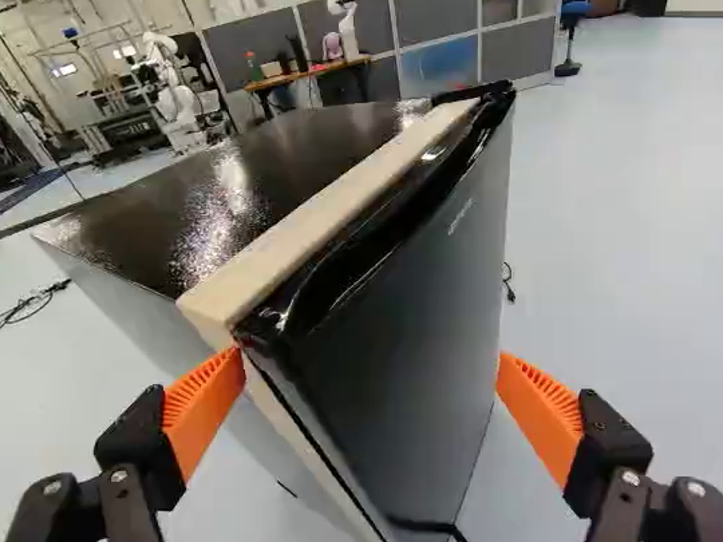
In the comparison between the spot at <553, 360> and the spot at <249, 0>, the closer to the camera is the spot at <553, 360>.
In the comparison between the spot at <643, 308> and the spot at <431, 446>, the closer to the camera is the spot at <431, 446>.
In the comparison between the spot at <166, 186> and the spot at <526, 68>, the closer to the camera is the spot at <166, 186>.
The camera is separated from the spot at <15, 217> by 3839 millimetres.
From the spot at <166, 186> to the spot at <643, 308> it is 1374 millimetres.
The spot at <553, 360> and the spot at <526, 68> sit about 3805 millimetres from each other.
